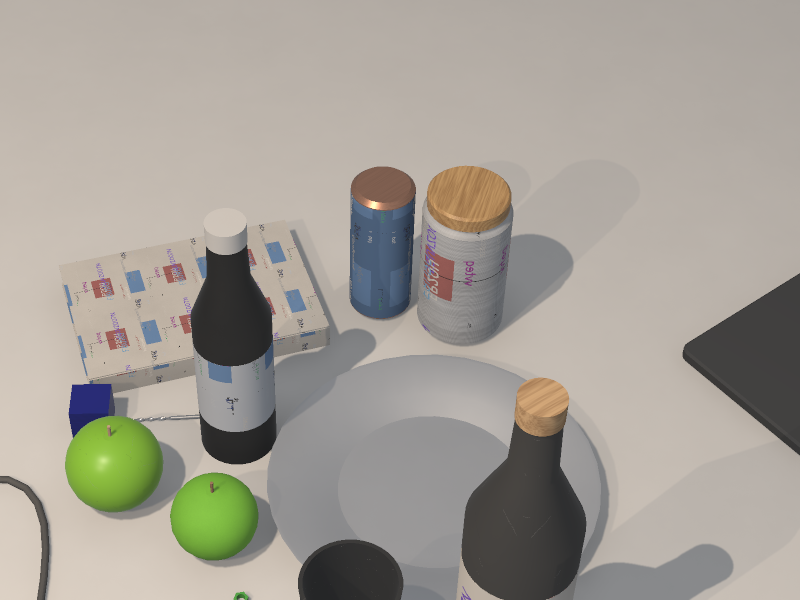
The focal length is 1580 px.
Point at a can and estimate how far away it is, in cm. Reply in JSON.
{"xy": [381, 241], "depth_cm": 128.7}
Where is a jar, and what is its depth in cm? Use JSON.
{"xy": [464, 254], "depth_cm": 125.7}
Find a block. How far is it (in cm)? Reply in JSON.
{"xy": [89, 404], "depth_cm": 123.9}
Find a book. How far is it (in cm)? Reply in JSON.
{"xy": [159, 296], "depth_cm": 133.7}
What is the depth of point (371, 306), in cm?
134.2
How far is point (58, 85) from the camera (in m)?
1.572
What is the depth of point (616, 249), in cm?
142.8
